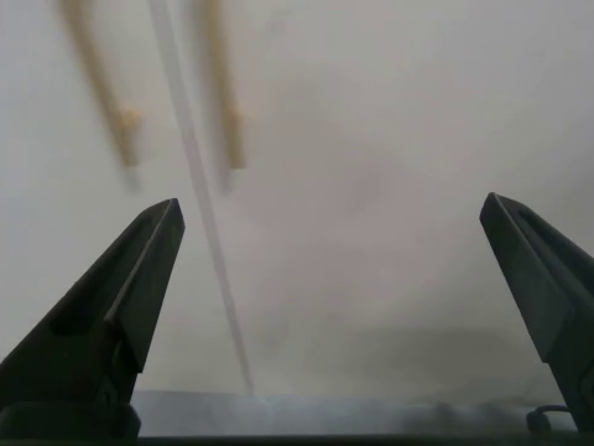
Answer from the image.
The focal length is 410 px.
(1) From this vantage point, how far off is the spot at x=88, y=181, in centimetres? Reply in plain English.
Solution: Relative to the camera, the spot at x=88, y=181 sits at a depth of 34.3 cm.
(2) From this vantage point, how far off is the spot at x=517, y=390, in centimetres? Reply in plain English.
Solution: The spot at x=517, y=390 appears at a camera distance of 56.1 cm.
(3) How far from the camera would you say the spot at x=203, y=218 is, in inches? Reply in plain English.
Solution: From where the picture was taken, the spot at x=203, y=218 is about 14.4 in away.
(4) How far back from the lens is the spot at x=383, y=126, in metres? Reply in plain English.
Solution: The distance from the camera to the spot at x=383, y=126 is 0.289 m.
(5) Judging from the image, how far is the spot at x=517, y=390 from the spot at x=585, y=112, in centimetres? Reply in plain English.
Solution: The Euclidean distance from the spot at x=517, y=390 to the spot at x=585, y=112 measures 44.4 cm.
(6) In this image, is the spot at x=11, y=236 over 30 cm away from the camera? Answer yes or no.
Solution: Yes
